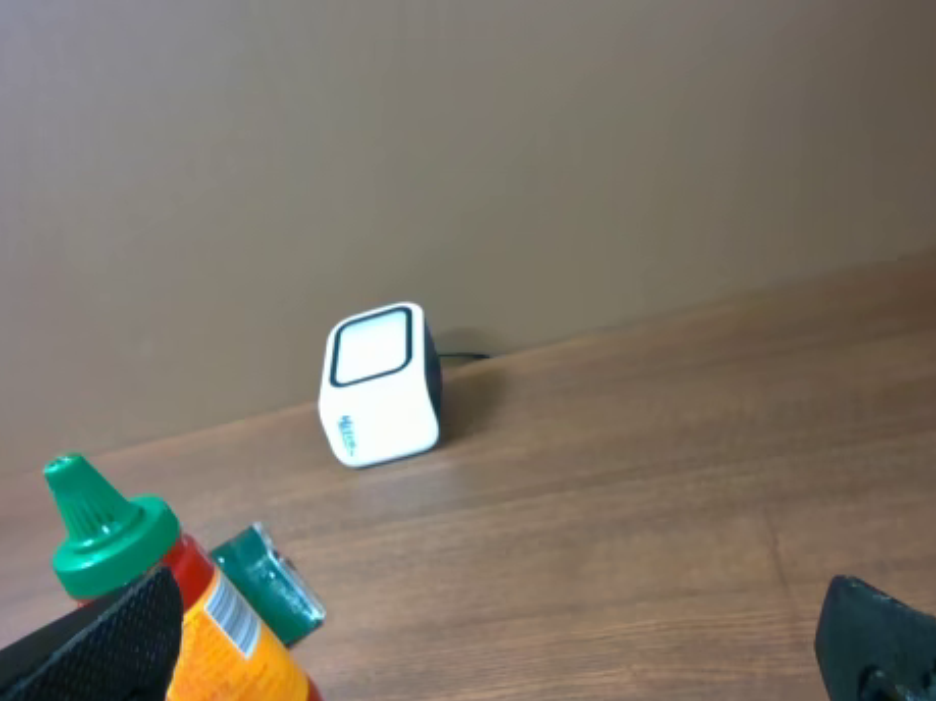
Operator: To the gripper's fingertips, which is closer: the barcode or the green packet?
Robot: The barcode
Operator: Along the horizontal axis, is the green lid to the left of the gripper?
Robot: Yep
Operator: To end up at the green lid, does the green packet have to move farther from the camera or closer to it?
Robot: Closer
